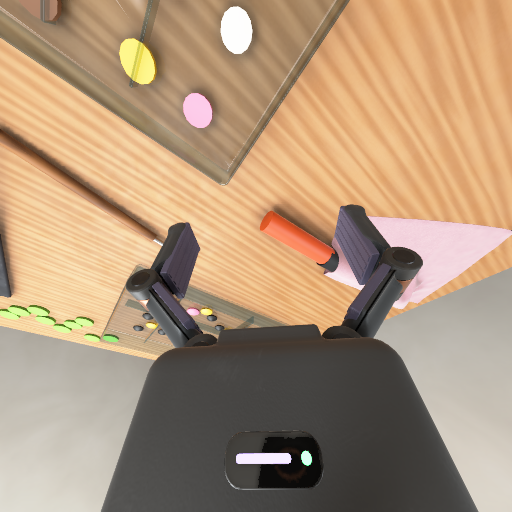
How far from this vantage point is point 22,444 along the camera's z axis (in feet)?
4.12

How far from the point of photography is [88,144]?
0.31m

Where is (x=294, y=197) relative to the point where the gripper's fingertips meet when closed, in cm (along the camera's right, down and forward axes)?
(6.7, -9.2, 23.8)

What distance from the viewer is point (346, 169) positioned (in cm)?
33.7

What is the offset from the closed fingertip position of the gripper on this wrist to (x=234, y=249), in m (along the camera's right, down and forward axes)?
(-0.056, 0.004, 0.329)

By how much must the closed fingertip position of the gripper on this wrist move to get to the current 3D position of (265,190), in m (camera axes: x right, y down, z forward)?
(0.012, -0.102, 0.229)

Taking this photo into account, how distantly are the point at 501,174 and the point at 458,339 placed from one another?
0.83 metres

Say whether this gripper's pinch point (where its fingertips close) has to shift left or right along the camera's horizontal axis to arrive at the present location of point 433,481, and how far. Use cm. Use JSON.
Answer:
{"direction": "right", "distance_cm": 2.6}

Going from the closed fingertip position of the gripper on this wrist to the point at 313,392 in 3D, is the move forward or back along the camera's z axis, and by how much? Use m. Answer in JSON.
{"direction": "back", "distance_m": 0.089}

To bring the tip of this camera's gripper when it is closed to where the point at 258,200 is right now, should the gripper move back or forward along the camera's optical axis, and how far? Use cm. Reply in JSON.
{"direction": "forward", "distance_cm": 24.3}

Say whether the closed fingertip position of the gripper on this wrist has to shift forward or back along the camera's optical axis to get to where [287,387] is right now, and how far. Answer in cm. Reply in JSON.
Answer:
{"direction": "back", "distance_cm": 8.8}

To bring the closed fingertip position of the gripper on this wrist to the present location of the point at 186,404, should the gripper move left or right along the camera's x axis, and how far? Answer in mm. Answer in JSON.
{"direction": "left", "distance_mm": 22}

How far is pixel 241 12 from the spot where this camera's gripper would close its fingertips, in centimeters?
26.0

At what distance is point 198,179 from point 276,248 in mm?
221

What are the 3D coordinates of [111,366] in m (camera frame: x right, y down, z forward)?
(-1.268, 0.970, 1.733)

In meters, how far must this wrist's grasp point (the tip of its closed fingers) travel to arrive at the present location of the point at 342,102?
0.27

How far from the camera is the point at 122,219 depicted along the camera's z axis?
388mm

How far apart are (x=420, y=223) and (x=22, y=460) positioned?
2.38 metres

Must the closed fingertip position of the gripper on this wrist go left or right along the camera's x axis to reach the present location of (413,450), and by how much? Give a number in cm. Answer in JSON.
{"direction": "right", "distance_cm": 2.4}

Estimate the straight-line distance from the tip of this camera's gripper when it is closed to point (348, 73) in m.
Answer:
0.27
